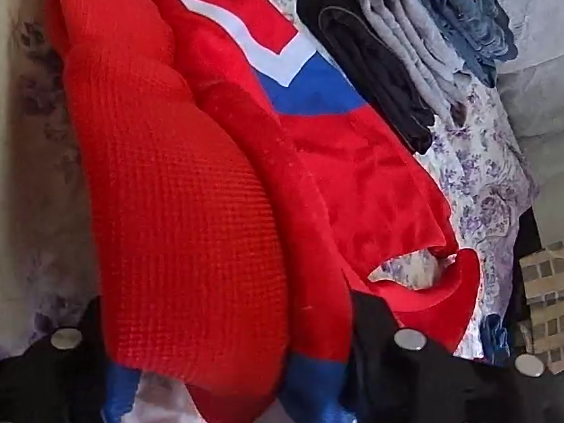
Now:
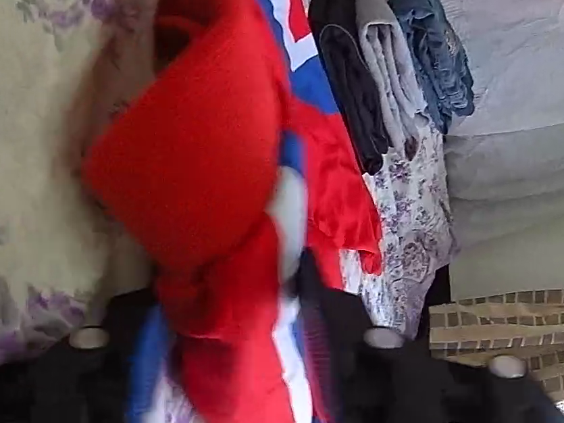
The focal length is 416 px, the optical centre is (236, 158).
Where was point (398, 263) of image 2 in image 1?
[478, 223]
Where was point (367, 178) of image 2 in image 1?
[419, 157]
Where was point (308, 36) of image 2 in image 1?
[297, 37]
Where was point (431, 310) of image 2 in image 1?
[521, 263]
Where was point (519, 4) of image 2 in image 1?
out of view
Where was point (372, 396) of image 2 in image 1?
on the gripper
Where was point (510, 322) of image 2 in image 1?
out of view
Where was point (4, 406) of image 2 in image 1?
on the gripper
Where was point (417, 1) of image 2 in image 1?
out of view
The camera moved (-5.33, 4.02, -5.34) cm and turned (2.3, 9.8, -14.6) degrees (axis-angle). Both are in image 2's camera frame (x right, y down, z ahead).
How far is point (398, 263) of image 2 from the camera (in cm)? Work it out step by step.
In image 1: (478, 223)
Lens distortion: too large to triangulate
Depth by eye ≈ 92.7 cm
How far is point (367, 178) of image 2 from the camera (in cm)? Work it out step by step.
In image 1: (419, 157)
Lens distortion: too large to triangulate
Depth by eye ≈ 73.3 cm
